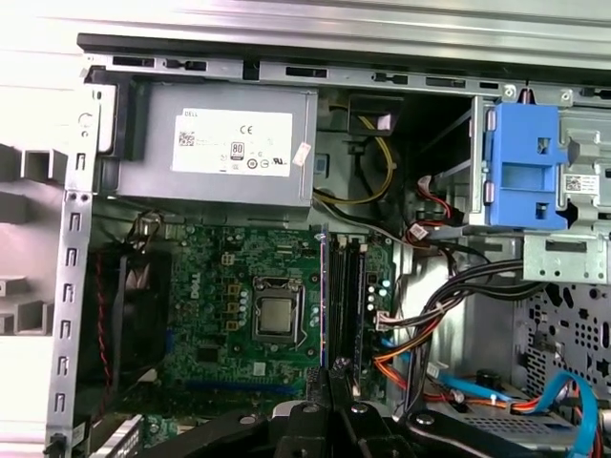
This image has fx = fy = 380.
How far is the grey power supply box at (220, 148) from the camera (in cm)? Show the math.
Actual span ≈ 11.5 cm
Endpoints: (140, 143), (313, 155)
Span in pixels = √((313 − 140)² + (155 − 143)²) = 173 px
Distance from the camera = focal length × actual span ÷ span in pixels = 380 × 11.5 ÷ 173 = 25.3 cm
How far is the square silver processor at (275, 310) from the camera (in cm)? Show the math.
Actual span ≈ 3.3 cm
Endpoints: (274, 332), (277, 298)
Span in pixels = √((277 − 274)² + (332 − 298)²) = 34 px
Distance from the camera = focal length × actual span ÷ span in pixels = 380 × 3.3 ÷ 34 = 36.9 cm
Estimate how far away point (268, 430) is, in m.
0.10
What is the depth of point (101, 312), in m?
0.24
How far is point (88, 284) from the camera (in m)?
0.24
